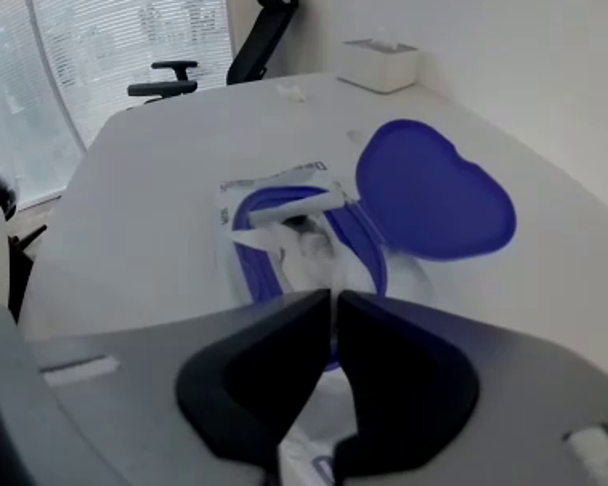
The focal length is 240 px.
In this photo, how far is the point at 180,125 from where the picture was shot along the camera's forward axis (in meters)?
0.33

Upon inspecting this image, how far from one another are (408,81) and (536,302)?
15.87 inches

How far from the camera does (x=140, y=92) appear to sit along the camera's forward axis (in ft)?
2.01

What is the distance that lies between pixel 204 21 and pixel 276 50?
445mm

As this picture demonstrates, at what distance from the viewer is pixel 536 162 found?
0.735 feet

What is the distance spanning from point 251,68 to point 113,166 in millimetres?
705

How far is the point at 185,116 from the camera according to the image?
34.4cm

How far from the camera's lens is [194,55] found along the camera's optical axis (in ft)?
3.20

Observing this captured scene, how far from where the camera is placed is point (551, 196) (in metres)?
0.19

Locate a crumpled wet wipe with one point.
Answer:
(295, 226)

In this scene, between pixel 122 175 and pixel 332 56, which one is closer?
pixel 122 175

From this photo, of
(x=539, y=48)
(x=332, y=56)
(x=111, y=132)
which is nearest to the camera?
(x=539, y=48)

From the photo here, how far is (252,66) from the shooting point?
729 mm

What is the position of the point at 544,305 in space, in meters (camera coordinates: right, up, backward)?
(0.185, -0.064, -0.145)

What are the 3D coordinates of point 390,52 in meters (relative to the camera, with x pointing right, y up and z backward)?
(0.140, 0.308, -0.299)

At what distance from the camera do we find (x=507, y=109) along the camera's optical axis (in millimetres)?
242

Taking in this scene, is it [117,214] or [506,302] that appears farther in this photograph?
[117,214]

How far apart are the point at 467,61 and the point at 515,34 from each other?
96 mm
